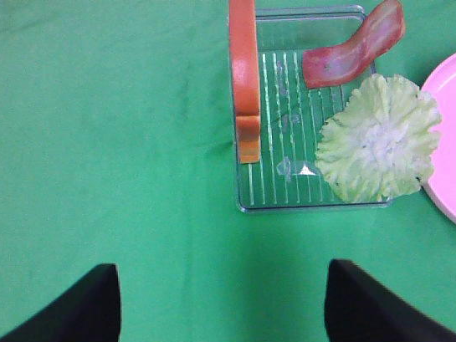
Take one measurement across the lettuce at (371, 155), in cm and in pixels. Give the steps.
Physical size ≈ 11.5 cm
Opposite edges: (336, 196), (427, 93)
Apparent size = √((427 - 336)² + (196 - 93)²) = 137 px
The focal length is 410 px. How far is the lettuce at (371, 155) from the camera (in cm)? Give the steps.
Distance from the camera = focal length · physical size / apparent size = 410 · 11.5 / 137 = 34.4 cm
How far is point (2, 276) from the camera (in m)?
0.378
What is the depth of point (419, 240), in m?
0.390
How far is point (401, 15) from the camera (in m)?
0.348
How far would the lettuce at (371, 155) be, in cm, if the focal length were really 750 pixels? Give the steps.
Distance from the camera = focal length · physical size / apparent size = 750 · 11.5 / 137 = 63.0 cm
